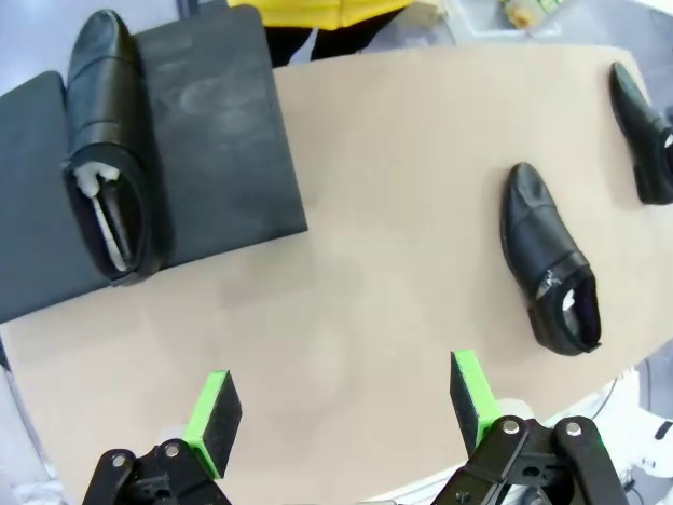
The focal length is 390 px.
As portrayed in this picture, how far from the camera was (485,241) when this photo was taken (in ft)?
1.662

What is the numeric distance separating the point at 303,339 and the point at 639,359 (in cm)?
62.2

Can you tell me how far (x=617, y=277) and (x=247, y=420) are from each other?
623mm

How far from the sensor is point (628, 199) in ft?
1.813

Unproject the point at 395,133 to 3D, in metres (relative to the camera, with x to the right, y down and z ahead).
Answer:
(0.076, -0.154, 0.488)

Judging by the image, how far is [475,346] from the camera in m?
0.504

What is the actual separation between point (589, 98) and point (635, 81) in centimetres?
18.2

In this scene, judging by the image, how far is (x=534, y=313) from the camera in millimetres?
489

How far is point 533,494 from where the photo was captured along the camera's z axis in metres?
0.645

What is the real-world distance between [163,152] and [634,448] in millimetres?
911

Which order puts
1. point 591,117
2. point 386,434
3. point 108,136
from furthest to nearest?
point 591,117 > point 386,434 > point 108,136

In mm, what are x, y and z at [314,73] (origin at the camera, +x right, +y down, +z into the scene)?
(-29, -231, 472)

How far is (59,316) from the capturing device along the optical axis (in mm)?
420

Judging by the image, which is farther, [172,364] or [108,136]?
[172,364]

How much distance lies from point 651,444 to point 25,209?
103.3cm

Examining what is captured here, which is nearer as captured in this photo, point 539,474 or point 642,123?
point 539,474

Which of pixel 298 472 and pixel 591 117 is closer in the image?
pixel 298 472

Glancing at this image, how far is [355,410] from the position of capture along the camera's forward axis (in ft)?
1.573

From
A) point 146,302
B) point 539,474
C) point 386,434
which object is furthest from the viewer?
point 386,434

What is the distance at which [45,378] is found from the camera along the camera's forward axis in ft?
1.358

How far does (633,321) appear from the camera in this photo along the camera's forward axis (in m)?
0.555

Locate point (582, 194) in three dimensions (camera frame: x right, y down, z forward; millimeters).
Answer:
(392, -94, 535)

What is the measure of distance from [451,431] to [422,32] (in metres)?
1.534
